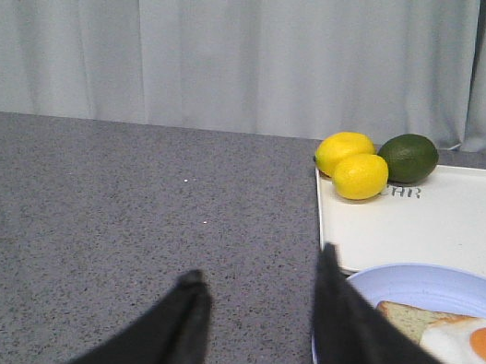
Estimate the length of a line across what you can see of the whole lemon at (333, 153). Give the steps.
Physical size ≈ 7.9 cm
Edges: (315, 164), (367, 136)
Size in pixels = √((367 - 315)² + (164 - 136)²) = 59 px
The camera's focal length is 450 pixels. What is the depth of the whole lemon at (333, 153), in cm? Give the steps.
Distance = focal length × physical size / size in pixels = 450 × 7.9 / 59 = 60.3 cm
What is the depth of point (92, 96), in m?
0.734
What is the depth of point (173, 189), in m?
0.580
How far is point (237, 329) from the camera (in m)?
0.385
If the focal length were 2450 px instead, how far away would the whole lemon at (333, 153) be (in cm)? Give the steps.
Distance = focal length × physical size / size in pixels = 2450 × 7.9 / 59 = 328.1 cm
